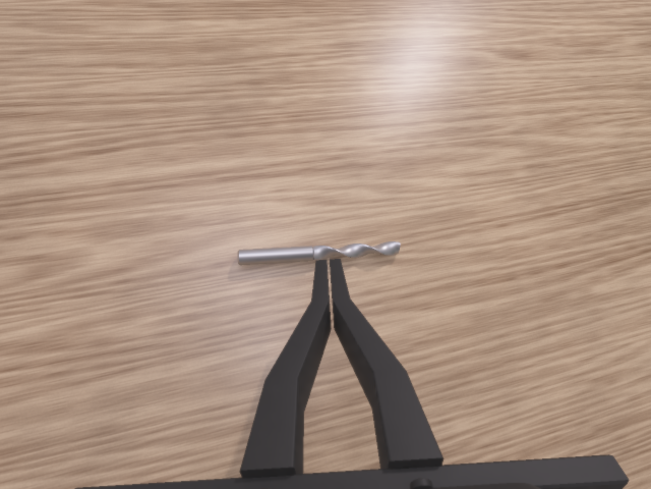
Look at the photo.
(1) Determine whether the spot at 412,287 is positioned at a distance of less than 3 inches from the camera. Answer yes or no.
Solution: No.
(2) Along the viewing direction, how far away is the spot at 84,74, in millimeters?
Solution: About 197 millimeters.
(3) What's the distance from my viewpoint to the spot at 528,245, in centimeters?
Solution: About 20.5 centimeters from the camera.
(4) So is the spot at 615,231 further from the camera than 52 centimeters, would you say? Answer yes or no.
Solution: No.
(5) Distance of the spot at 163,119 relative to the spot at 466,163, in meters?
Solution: Around 0.180 meters.
